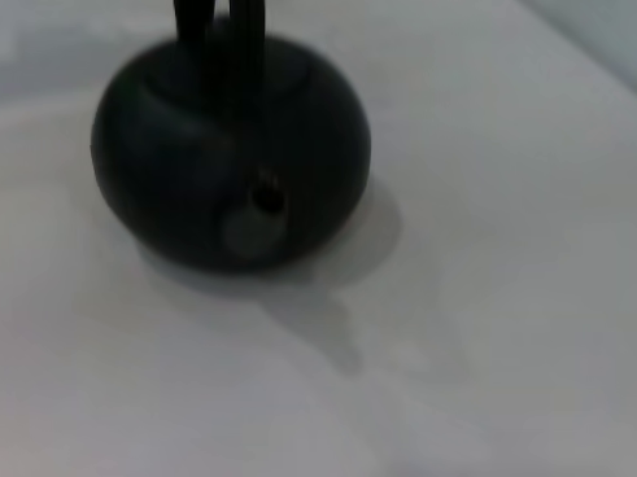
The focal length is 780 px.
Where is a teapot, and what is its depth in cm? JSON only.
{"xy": [232, 161], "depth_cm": 31.8}
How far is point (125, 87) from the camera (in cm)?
33.7
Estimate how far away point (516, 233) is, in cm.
40.6
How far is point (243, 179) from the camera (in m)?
0.32
